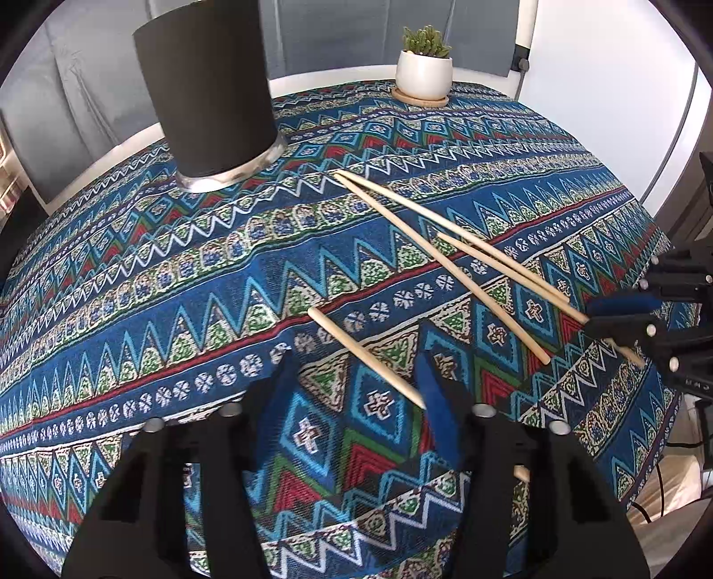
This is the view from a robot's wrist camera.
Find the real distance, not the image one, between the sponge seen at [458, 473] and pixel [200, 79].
not in view
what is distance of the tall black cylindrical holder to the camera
5.5 inches
